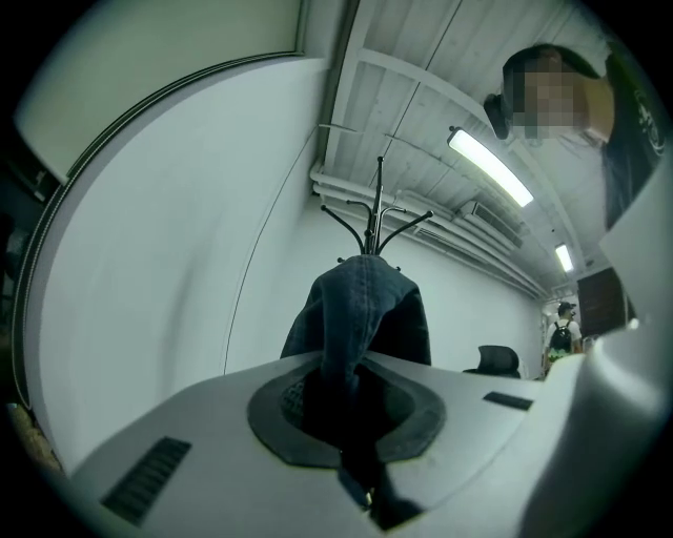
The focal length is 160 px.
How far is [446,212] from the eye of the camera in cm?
183.4

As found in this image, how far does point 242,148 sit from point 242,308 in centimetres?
89.4

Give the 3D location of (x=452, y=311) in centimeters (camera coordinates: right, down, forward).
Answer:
(163.3, 59.1, 192.5)

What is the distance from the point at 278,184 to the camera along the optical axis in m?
0.954

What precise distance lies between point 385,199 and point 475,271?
2126 mm

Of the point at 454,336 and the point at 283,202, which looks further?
the point at 454,336

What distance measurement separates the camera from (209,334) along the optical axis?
0.604m

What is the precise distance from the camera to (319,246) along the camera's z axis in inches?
72.29

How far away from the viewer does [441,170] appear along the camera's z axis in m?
1.448

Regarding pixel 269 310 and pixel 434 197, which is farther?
pixel 434 197

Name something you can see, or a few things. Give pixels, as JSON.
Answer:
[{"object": "ceiling", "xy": [421, 96]}]

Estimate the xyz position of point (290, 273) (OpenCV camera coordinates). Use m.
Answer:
(-0.500, 0.042, 1.674)

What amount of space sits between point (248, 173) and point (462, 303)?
2823 mm

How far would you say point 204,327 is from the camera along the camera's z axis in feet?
1.833

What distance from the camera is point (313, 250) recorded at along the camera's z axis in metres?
1.807

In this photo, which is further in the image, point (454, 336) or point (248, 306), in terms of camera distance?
point (454, 336)

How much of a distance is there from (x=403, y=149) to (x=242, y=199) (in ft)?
5.479

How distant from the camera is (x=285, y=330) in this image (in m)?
1.497
